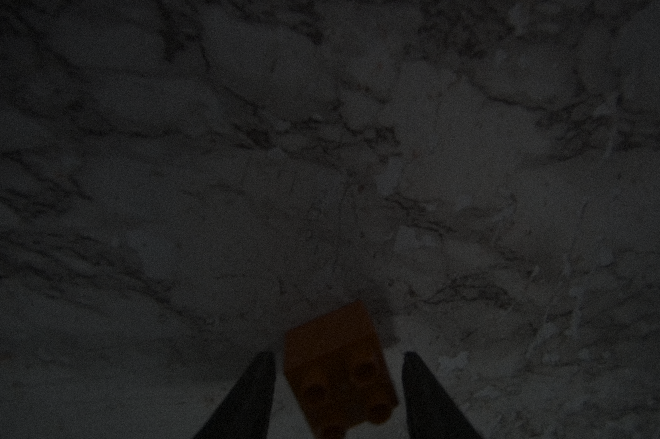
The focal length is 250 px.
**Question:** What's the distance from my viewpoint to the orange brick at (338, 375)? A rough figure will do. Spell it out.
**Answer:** Three inches.

